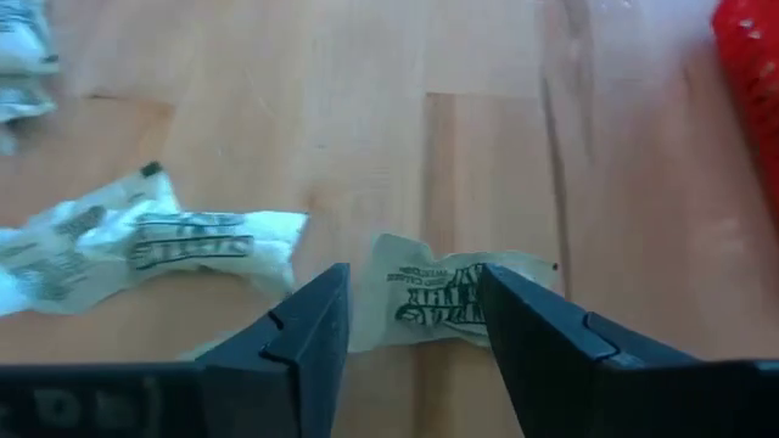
fingertips to the red basket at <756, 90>, forward component along the gripper's pointing direction only in inches? -> about 1.7 inches
From the wrist camera view, is the red basket on the gripper's left side? -> no
how far to the crinkled green-and-white wrapper at <415, 297> from gripper tips in each direction
[inches] -> left 0.1 inches; down 0.2 inches; forward 0.0 inches
Point the gripper at the red basket: going by the camera picture, up or down? -> up
